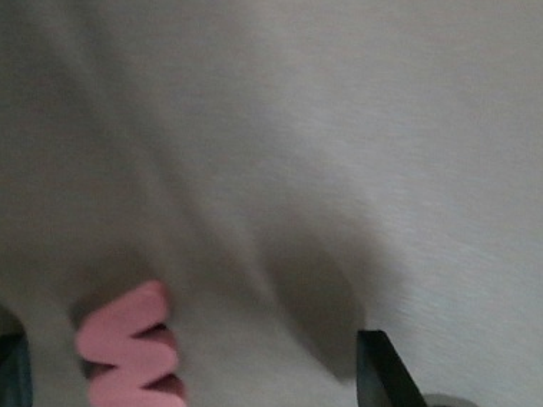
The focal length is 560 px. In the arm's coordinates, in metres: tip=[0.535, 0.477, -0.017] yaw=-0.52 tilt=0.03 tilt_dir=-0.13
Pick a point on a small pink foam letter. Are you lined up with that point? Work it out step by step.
Small pink foam letter: pixel (133, 354)
Spot straight below the gripper: (194, 340)
Offset right in the picture ≈ -0.015 m
Offset up in the picture ≈ 0.006 m (measured parallel to the ground, though from here the point appears below the landing spot)
Picture right, in the arm's axes = (cos(yaw), sin(yaw)) = (cos(-0.52), sin(-0.52)) = (0.868, -0.497)
Picture up, in the arm's axes = (-sin(yaw), cos(yaw)) = (0.497, 0.868)
Move = offset right × picture right + offset up × picture up = -0.015 × (0.868, -0.497) + 0.006 × (0.497, 0.868) = (-0.010, 0.013) m
Target = tip + move = (0.535, 0.477) + (-0.010, 0.013) = (0.525, 0.490) m
Length of the move = √((-0.010)² + 0.013²) = 0.016 m
Lined up (within 0.02 m)? 0.016 < 0.02, so yes
